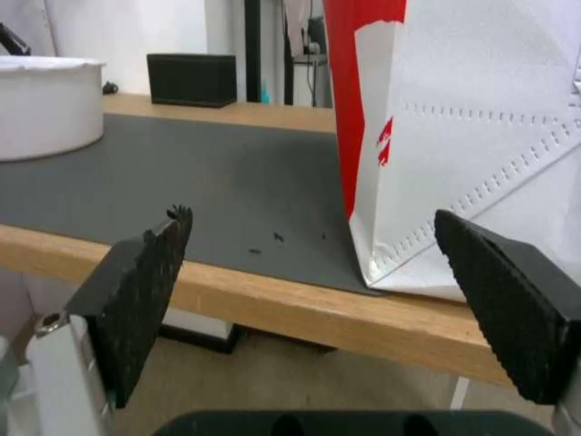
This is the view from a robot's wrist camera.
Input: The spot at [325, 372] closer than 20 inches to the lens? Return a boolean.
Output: false
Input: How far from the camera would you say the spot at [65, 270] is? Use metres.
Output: 0.273 metres
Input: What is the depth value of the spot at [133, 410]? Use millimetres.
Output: 1028 millimetres
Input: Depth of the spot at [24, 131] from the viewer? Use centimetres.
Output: 38.5 centimetres
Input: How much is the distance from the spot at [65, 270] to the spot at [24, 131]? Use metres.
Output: 0.219 metres
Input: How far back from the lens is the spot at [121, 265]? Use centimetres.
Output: 8.6 centimetres
